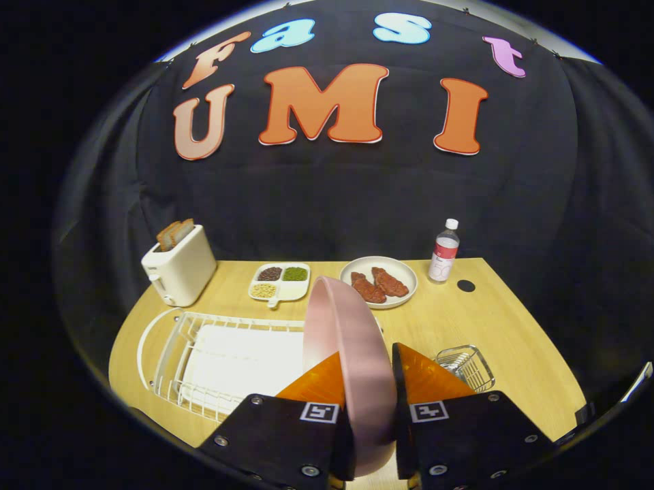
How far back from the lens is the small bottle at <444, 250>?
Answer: About 48.3 cm.
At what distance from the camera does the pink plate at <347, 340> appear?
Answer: The depth is 9.9 cm.
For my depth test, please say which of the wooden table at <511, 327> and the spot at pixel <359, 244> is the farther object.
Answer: The spot at pixel <359, 244> sits farther back.
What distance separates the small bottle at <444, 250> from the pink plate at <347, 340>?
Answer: They're about 47.3 cm apart.
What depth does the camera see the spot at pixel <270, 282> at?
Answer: Maybe 56.2 cm.
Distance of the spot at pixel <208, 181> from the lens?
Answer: Around 64.9 cm.
